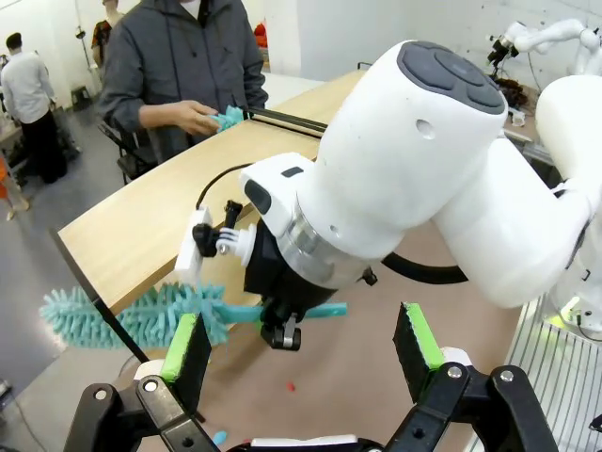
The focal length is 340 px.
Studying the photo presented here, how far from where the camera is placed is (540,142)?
1514 millimetres

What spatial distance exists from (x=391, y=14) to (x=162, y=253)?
2.934 metres

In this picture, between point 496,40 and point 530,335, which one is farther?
point 496,40

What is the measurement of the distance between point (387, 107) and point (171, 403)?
15.5cm

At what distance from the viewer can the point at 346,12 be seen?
1.952 m

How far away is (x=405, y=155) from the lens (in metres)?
0.164

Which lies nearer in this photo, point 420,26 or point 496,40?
point 496,40

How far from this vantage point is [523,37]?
1302 millimetres

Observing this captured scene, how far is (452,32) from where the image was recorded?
2.730 meters

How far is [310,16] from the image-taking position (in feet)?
5.629

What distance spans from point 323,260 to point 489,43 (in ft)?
11.397

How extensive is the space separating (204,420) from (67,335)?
28.4cm

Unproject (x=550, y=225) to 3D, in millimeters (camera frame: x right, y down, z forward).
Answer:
(156, -3, 174)

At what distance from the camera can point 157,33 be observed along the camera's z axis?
0.752m

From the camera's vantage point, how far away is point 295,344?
0.318 metres

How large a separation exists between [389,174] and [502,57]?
1.967 meters

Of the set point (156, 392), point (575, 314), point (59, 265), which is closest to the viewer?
point (156, 392)

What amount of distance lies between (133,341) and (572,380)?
0.959m

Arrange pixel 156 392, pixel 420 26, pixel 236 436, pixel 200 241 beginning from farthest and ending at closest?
1. pixel 420 26
2. pixel 236 436
3. pixel 200 241
4. pixel 156 392

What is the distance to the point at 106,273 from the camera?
335 mm

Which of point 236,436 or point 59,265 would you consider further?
point 59,265

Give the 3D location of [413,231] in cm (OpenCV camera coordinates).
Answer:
(29.2, 0.1, 85.4)

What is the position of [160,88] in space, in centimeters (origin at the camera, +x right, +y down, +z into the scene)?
(-38.9, -39.3, 83.5)
